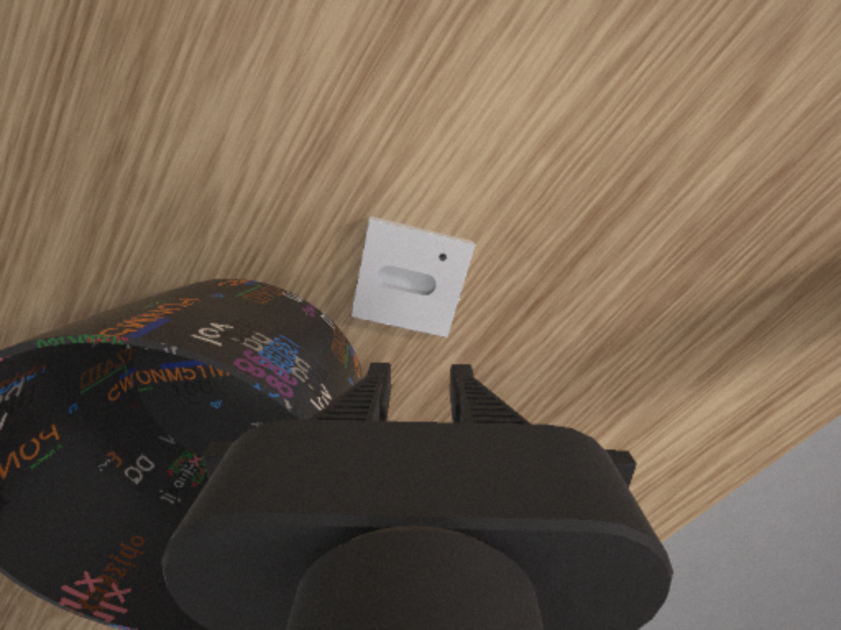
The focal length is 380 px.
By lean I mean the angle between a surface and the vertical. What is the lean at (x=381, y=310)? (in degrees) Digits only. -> 90
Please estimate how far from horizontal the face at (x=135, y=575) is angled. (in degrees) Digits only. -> 85
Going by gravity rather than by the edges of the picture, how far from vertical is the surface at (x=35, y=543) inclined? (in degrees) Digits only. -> 4
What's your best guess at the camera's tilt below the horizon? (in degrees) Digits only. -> 67
